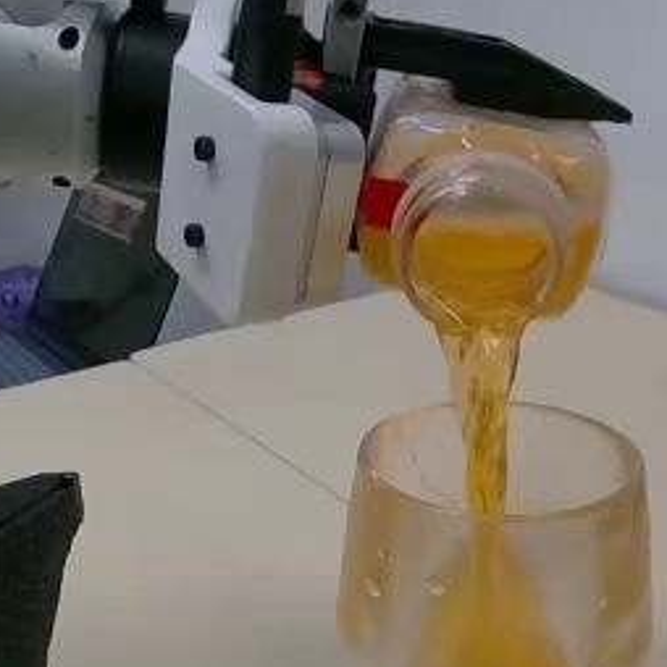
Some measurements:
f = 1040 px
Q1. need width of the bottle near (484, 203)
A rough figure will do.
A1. 2 in

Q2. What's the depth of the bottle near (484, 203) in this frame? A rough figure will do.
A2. 9 in

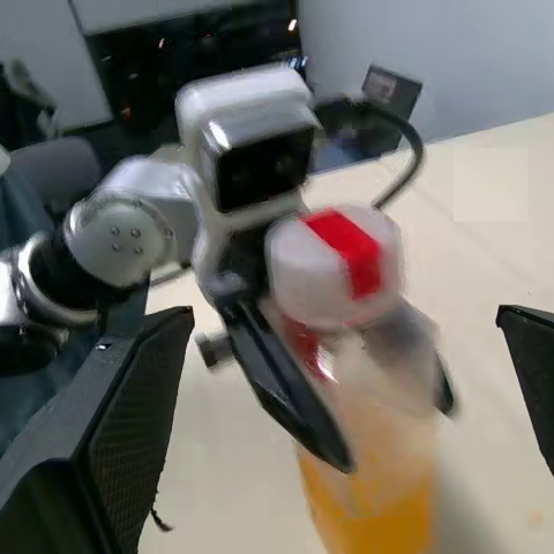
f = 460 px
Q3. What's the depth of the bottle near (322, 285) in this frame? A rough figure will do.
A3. 5 in

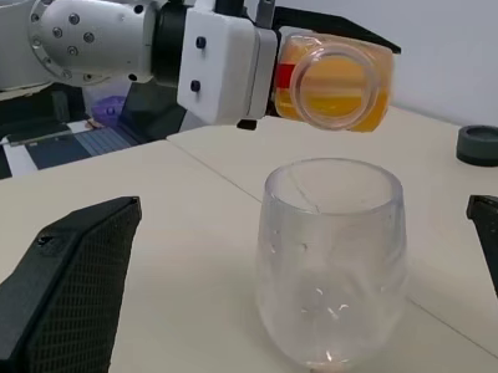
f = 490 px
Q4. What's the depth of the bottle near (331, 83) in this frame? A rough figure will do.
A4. 9 in

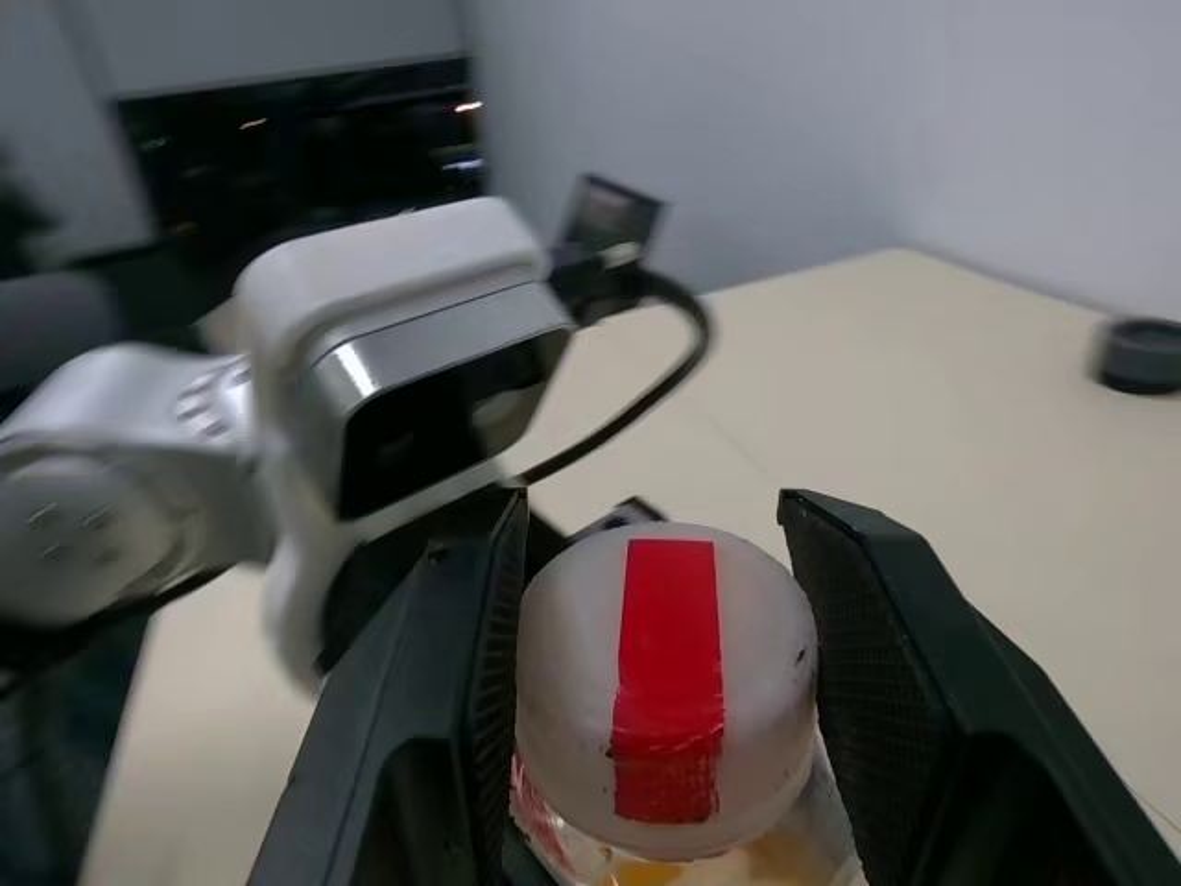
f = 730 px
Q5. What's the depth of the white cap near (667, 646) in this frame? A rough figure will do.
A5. 3 in

